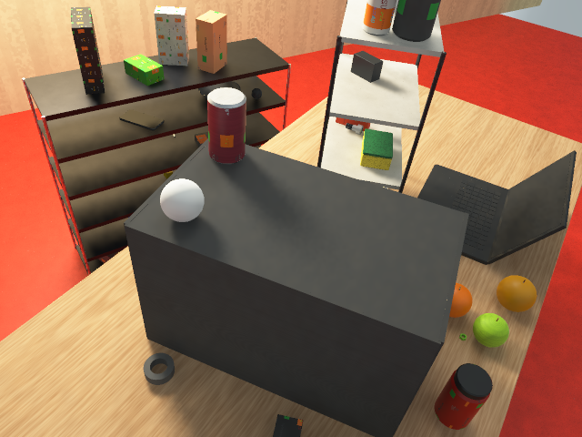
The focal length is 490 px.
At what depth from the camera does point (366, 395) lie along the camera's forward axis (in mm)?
786

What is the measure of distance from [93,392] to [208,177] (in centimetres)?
44.0

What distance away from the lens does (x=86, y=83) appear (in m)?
1.47

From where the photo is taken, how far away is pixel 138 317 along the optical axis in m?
1.00

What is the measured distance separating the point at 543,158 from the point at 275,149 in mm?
866

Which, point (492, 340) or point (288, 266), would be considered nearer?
point (288, 266)

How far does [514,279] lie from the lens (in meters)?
1.07

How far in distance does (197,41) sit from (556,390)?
1.76 m

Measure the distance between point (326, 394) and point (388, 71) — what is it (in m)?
0.77

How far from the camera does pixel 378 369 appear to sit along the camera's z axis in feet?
2.39

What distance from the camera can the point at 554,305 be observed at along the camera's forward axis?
6.751 ft

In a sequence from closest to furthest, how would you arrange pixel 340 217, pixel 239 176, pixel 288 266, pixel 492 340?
pixel 288 266 < pixel 340 217 < pixel 239 176 < pixel 492 340

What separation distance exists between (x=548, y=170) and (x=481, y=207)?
192 mm

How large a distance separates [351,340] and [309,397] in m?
0.21

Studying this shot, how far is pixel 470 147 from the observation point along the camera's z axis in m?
1.57

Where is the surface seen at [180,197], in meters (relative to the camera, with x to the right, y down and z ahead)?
(-0.164, -0.032, 0.719)

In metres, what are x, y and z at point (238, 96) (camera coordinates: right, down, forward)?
(-0.089, -0.206, 0.822)

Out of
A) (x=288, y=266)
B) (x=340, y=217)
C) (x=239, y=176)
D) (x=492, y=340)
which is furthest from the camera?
(x=492, y=340)

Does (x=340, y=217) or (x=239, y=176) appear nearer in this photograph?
(x=340, y=217)

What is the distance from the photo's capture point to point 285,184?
33.72 inches

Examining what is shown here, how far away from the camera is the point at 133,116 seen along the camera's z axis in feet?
5.53

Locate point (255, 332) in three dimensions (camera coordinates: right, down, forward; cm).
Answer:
(-5.7, 18.7, 79.6)
